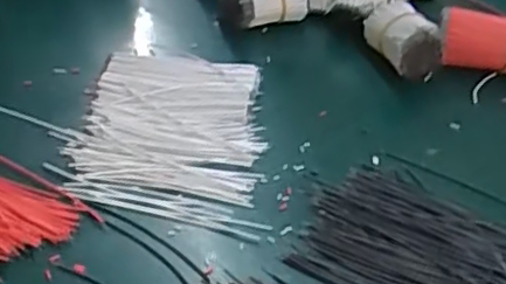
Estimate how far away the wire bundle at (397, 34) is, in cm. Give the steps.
Opposite edges: (376, 8), (436, 68)
True span ≈ 5.2 cm
Apparent span = √((436 − 376)² + (68 − 8)²) = 85 px
Focal length ≈ 720 px
Distance from the camera = focal length × true span ÷ apparent span = 720 × 5.2 ÷ 85 = 44.0 cm
